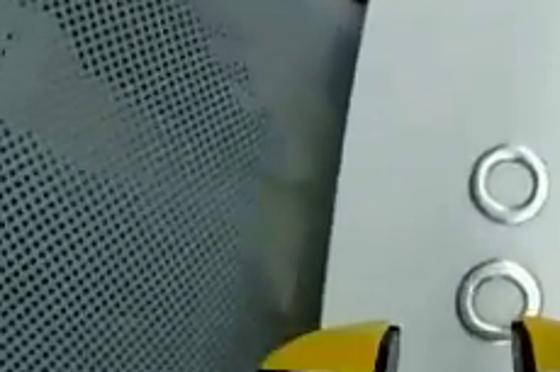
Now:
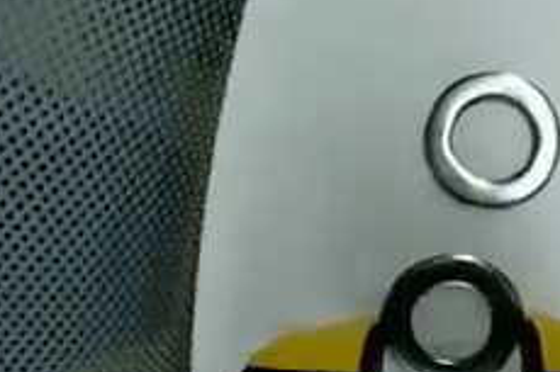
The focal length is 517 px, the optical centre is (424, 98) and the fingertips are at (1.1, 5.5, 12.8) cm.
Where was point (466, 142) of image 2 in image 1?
[494, 186]
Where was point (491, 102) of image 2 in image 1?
[507, 162]
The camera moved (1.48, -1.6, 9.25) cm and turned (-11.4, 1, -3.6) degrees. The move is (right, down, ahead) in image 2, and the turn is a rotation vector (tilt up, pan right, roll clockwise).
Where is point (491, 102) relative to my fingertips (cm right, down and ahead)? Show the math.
Same point in image 1: (507, 162)
Lens distortion: small
With the camera's turn undone = (507, 162) rotated by (11.4, -1, 3.6) degrees = (496, 64)
Shift in y = 64 - 102 = -38 px
Pixels from centre = 64 - 98 = -34 px
Depth = (focal length · move down - pixels from centre · move ahead) / shift = (517 · (-1.6) - (-34) · 9.25) / (-38) = (-827.2 - (-314.5)) / (-38) = -512.7 / (-38) = 13.5 cm
Right of the camera = (x - centre x) · depth / focal length = (491 - 424) · 13.5 / 517 = 1.7 cm
Down from the camera = (y - centre y) · depth / focal length = (102 - 98) · 13.5 / 517 = 0.1 cm
Offset = (right, down, depth) - fingertips = (1.7, 0.1, 13.5) - (1.1, 5.5, 12.8) = (0.6, -5.4, 0.7) cm
Would closing now pinch that exact spot? no
